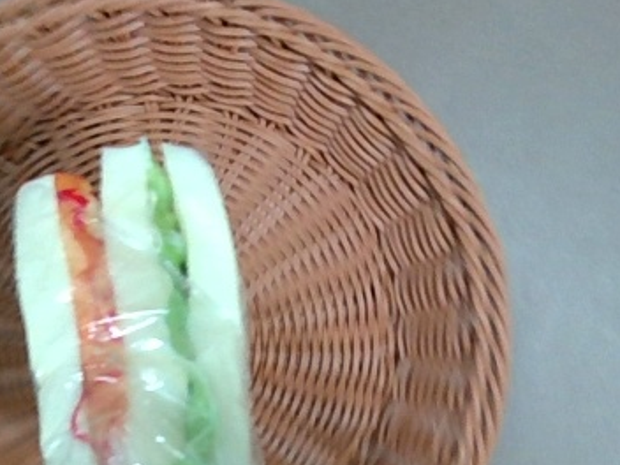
(1) distance from camera to the surface at <23, 411>? [cm] Answer in a sentence.
Solution: The distance between the lens and the surface at <23, 411> is 30.1 cm.
(2) Where in the image can you see the basket?
Solution: <377, 295>
(3) How far is the sandwich at <136, 416> from me, looking through this camera? [cm] Answer in a sentence.
Solution: Seen from the camera, the sandwich at <136, 416> lies at a depth of 12.3 cm.
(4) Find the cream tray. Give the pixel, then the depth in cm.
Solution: I can't tell, because I don't see any cream tray.
